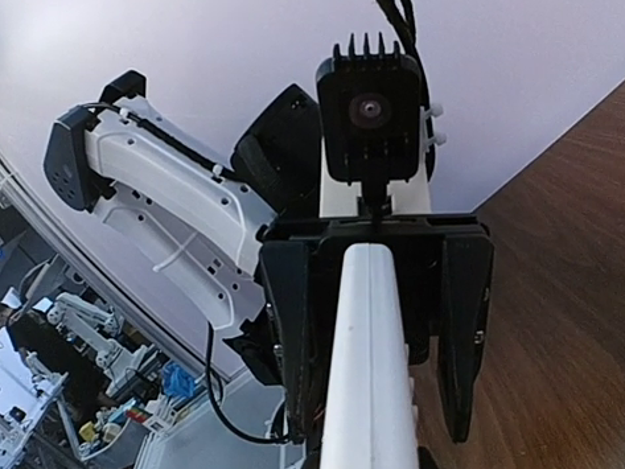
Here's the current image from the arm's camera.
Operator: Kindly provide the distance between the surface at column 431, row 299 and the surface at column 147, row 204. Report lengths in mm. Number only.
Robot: 308
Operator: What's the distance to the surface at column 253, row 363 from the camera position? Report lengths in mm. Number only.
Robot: 461
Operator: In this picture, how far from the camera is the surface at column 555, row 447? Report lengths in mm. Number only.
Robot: 260
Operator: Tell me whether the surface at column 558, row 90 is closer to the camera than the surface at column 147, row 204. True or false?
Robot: false
